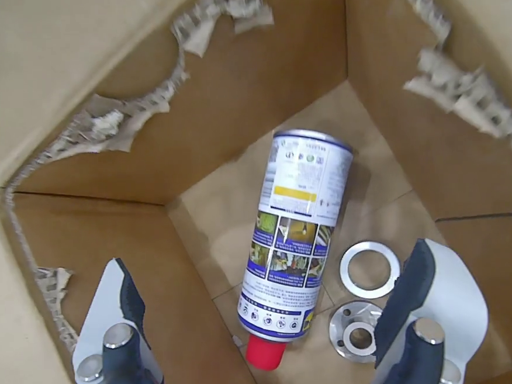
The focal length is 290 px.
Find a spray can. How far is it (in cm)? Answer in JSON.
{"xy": [293, 237], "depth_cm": 21.2}
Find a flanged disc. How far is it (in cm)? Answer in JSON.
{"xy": [342, 329], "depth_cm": 25.9}
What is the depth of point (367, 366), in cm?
26.2
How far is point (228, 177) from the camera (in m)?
0.287
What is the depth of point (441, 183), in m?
0.183
